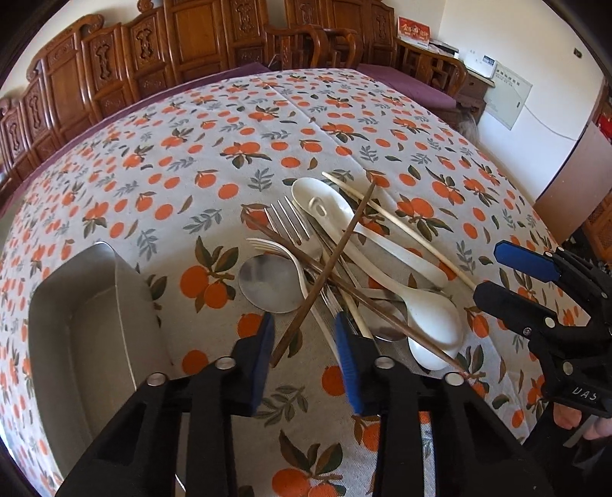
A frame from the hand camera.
Query: Say which is more distant from the camera: the orange-print tablecloth at (214,126) or the spot at pixel (191,105).
Result: spot at pixel (191,105)
Query: I need to know if the spot at pixel (349,250) is closer than 40 cm to the camera. True or false?
Result: True.
Query: How far off is the metal fork at (308,247) from whoever took this picture in cm? No need to be exact. Digits only.
Result: 19
Query: In three-dimensional space, how far apart are the metal fork at (308,247) and the spot at pixel (349,250) in cm? No need to be exact. Digits only.
Result: 3
Query: Can you tell how far the metal spoon at (268,283) is from the camera in cm? No need to be exact. Digits only.
Result: 17
Query: is the spot at pixel (348,153) more distant from the lens than the spot at pixel (176,250)
True or false?
Result: True.
